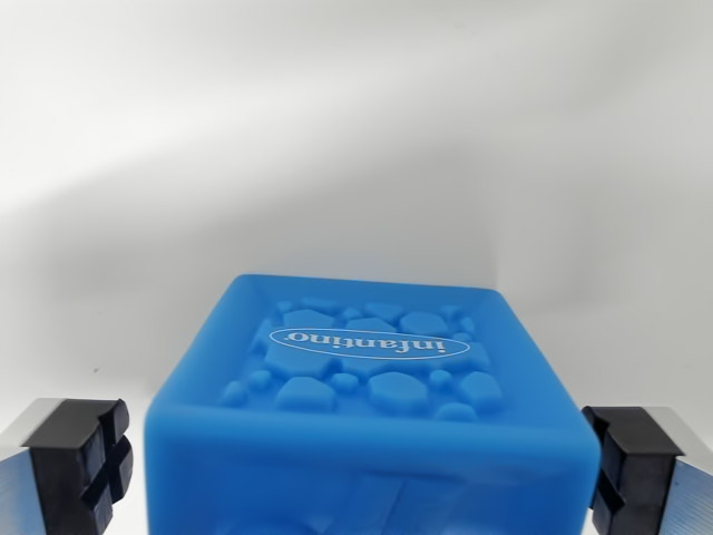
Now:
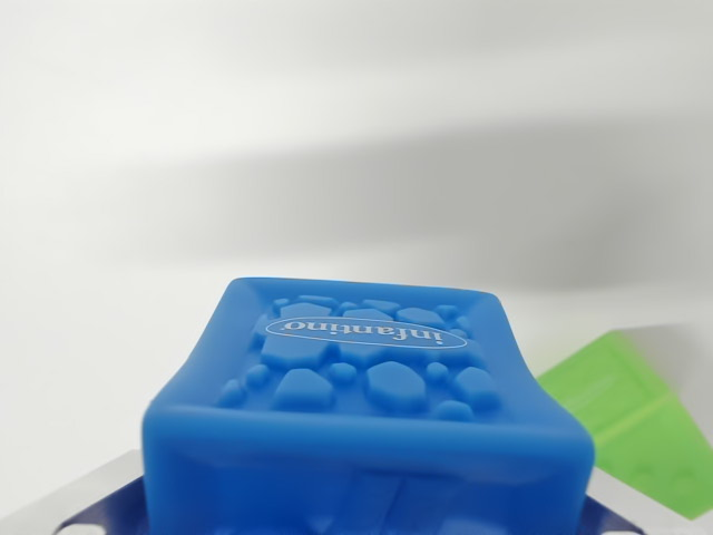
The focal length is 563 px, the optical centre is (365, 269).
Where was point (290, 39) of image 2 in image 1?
[326, 108]
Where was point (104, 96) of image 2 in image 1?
[6, 291]
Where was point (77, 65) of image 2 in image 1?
out of view
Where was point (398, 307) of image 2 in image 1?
moved
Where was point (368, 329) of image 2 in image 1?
moved
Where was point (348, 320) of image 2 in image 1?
moved
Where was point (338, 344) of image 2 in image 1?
moved
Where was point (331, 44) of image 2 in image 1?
[409, 97]
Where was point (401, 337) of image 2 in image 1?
moved
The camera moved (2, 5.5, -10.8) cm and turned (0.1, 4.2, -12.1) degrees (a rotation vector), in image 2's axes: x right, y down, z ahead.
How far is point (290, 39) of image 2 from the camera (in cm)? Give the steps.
In image 1: (326, 108)
Lens distortion: small
Corrected for the turn = (326, 108) rotated by (-0.1, -4.2, 12.1) degrees = (319, 99)
Shift in y = 99 − 39 = 60 px
Pixels from centre = 99 − 269 = -170 px
Depth = (focal length × move down − pixels from centre × move ahead) / shift = (563 × 5.5 − (-170) × (-10.8)) / 60 = (3096.5 − 1836) / 60 = 1260.5 / 60 = 21.0 cm
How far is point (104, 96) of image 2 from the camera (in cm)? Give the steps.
In image 1: (6, 291)
Lens distortion: small
Corrected for the turn = (6, 291) rotated by (-0.1, -4.2, 12.1) degrees = (-51, 209)
Shift in x = -51 − 104 = -155 px
Pixels from centre = -51 − 365 = -416 px
Depth = (focal length × move right − pixels from centre × move ahead) / shift = (563 × 2 − (-416) × (-10.8)) / (-155) = (1126 − 4492.8) / (-155) = -3366.8 / (-155) = 21.7 cm
